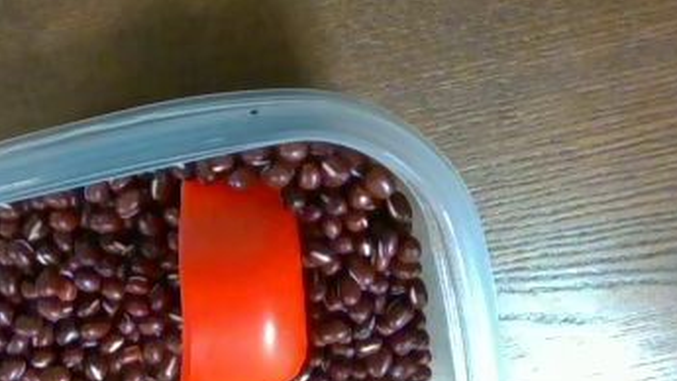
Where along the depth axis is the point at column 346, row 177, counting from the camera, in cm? It's roughly 15.4 cm from the lens.
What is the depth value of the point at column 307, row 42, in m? The depth is 0.199 m.
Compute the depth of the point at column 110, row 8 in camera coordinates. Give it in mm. About 191 mm from the camera.
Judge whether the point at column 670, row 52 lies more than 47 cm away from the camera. No
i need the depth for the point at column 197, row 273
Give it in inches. Around 5.6 in.
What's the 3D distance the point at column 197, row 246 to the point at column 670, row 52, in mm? My estimate is 164 mm.
